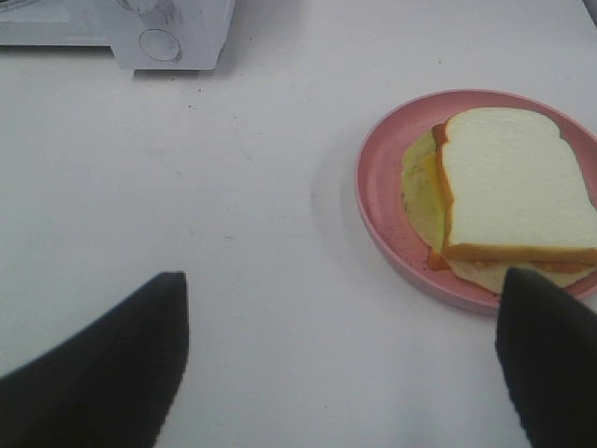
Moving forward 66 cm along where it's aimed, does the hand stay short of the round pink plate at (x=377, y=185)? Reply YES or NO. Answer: NO
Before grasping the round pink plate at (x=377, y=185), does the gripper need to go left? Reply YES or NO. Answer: NO
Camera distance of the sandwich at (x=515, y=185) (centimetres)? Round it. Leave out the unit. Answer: 37
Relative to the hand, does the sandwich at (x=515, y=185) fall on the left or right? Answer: right
